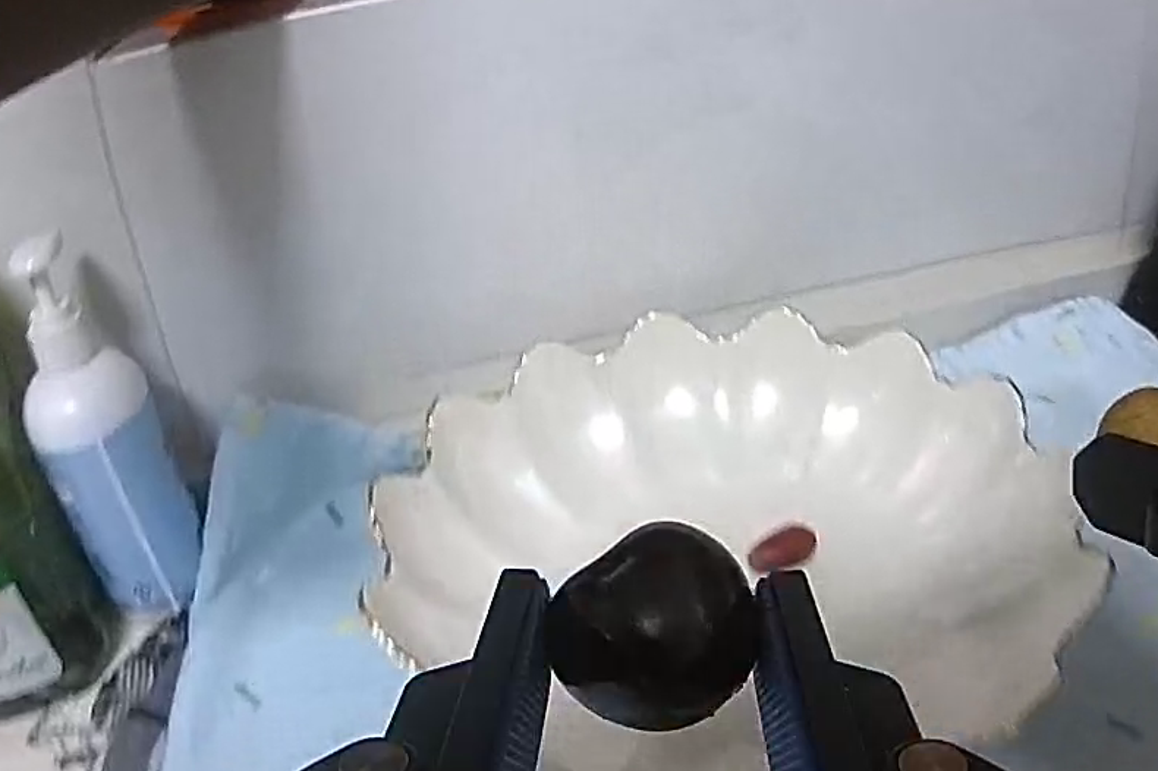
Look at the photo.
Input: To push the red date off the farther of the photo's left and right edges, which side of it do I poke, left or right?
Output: right
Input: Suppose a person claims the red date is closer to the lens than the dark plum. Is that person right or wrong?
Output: wrong
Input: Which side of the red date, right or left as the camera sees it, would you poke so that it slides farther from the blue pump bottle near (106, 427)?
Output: left
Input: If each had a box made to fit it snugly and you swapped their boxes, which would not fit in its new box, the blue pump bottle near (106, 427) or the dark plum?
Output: the blue pump bottle
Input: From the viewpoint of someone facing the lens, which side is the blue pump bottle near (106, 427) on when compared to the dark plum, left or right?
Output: right
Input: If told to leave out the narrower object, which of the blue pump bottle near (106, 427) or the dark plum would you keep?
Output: the blue pump bottle
